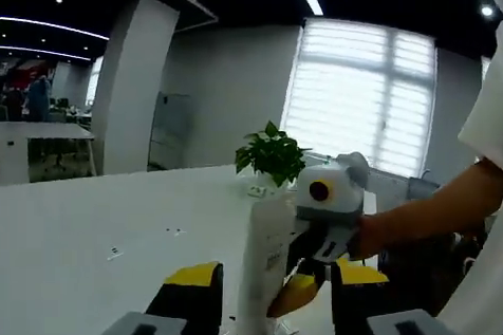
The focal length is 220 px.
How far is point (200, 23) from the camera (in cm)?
296.6
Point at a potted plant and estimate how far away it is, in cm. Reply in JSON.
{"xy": [274, 153], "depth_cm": 105.9}
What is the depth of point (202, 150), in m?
3.17
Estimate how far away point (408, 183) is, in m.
1.69
